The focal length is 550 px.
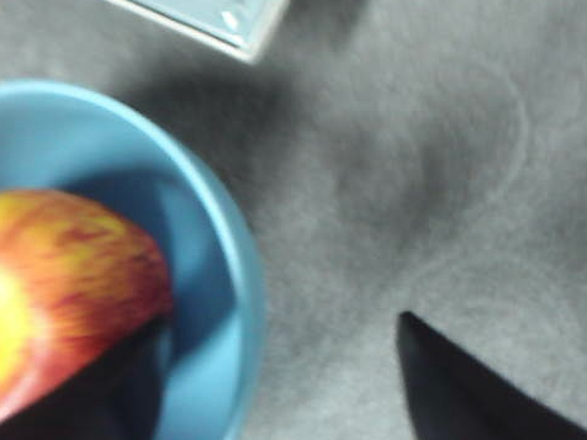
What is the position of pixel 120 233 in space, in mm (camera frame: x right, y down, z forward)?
(-47, 4, 149)

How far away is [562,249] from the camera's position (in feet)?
0.513

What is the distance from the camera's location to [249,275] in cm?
12.9

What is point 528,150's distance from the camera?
6.22 inches

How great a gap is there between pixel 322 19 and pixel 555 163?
8.1 cm

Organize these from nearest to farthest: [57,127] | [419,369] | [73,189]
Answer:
1. [419,369]
2. [57,127]
3. [73,189]

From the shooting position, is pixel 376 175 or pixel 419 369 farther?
pixel 376 175

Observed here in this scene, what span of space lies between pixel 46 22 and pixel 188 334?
0.124m

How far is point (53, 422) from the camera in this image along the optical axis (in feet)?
0.262

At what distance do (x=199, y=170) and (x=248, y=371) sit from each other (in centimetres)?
4.6

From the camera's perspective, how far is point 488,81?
160 mm

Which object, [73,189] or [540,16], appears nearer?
[540,16]

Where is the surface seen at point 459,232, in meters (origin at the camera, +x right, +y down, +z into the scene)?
(0.048, 0.004, 0.163)

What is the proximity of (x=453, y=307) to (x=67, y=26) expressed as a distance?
0.534ft

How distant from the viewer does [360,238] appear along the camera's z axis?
171 millimetres

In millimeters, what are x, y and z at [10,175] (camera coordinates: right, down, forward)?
(-88, -14, 172)

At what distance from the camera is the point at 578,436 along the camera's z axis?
7.6 cm

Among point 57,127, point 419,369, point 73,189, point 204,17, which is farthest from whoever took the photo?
point 73,189

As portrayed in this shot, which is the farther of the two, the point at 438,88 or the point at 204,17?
the point at 438,88

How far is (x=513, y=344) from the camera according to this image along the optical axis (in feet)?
0.527

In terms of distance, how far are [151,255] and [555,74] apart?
0.124 meters

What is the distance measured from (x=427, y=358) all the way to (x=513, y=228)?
7.4 cm

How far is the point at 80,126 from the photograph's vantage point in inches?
6.40
